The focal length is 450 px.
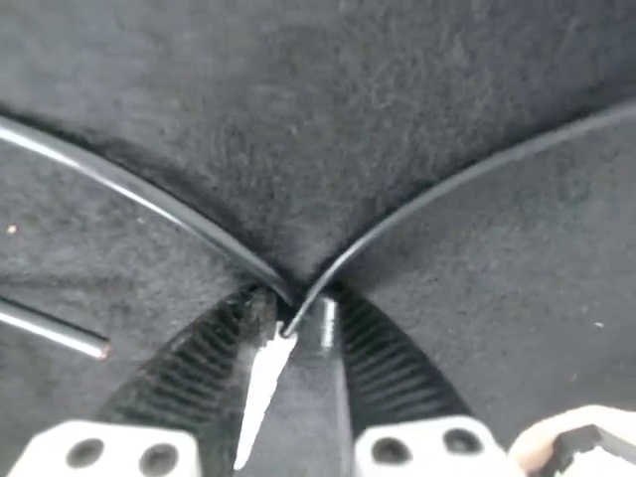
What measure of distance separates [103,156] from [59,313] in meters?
0.05

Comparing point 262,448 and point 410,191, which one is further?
point 262,448

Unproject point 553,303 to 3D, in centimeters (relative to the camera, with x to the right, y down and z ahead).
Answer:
(6.5, 1.9, 12.2)

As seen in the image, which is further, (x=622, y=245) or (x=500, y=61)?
(x=622, y=245)

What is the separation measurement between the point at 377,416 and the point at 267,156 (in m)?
0.06

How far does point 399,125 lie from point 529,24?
0.03m

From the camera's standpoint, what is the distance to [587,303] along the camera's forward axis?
0.12m

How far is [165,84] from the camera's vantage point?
3.34 inches

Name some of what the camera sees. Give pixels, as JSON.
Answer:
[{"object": "thin black cable", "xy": [427, 199]}]

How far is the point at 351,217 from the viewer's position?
0.10 metres

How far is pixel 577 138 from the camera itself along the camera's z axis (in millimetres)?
95

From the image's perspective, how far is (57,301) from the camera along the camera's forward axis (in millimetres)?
114

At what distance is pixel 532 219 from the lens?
0.11 meters

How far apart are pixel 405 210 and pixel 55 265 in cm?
8.3

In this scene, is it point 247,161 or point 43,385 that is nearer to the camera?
point 247,161

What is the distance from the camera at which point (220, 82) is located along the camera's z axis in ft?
0.28

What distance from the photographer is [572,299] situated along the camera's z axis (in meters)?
0.12

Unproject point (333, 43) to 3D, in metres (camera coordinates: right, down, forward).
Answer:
(0.004, -0.034, 0.082)
